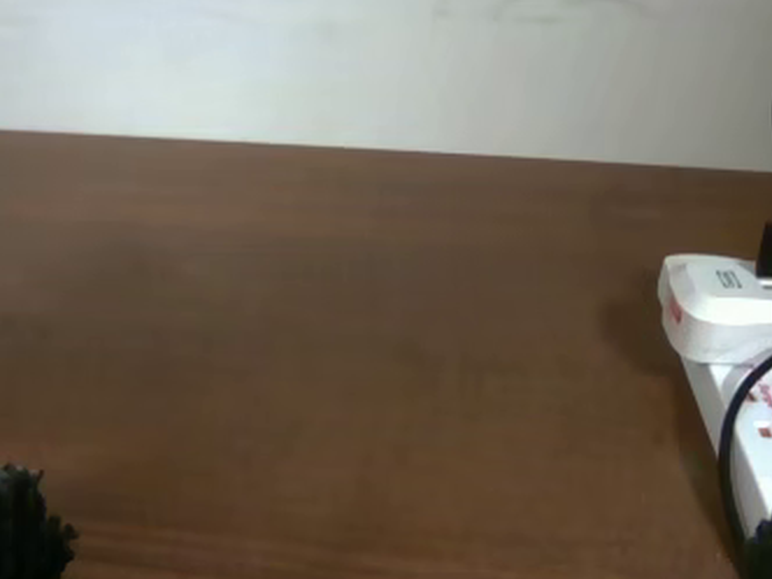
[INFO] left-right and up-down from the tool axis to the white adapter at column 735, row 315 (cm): 14.7 right, 10.5 down
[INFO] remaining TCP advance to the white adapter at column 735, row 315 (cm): 22.7
